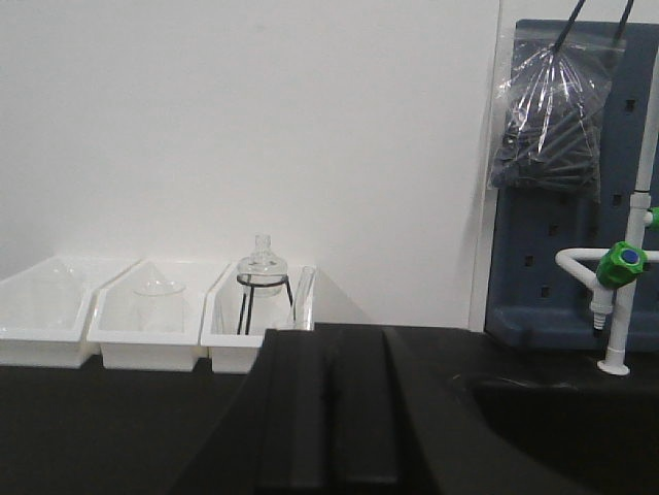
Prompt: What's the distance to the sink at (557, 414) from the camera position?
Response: 73.8 centimeters

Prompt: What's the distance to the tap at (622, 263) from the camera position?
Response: 55.7 centimeters

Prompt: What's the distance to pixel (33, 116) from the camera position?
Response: 87.2 centimeters

